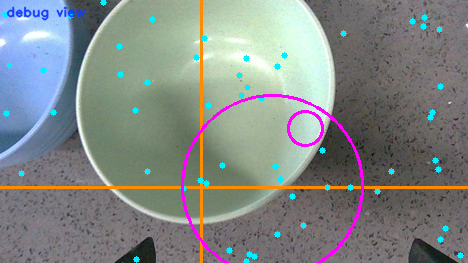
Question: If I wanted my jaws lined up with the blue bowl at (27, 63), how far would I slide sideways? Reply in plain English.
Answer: I'd say 180 millimeters to the left.

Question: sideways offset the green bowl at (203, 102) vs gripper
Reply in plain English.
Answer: 39 millimeters to the left or so.

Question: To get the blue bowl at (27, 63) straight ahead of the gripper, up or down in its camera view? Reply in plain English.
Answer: Up, in the camera frame.

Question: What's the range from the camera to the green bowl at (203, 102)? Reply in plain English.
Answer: That's 209 millimeters.

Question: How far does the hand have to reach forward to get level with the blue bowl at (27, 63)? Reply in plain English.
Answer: Around 173 millimeters forward.

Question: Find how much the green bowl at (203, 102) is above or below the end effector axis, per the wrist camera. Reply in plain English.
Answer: About 8 millimeters up.

